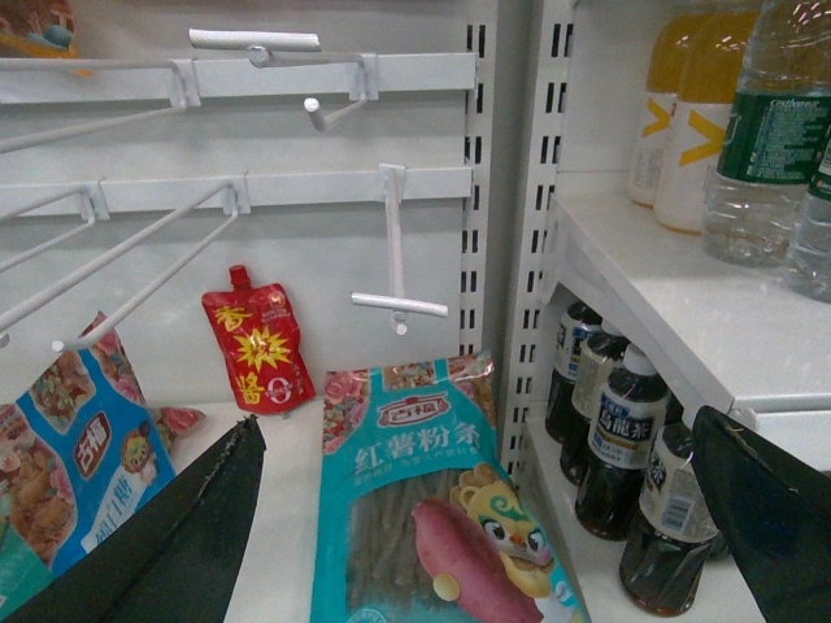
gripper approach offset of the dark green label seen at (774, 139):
26.8 centimeters
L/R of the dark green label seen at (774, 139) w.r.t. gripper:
right
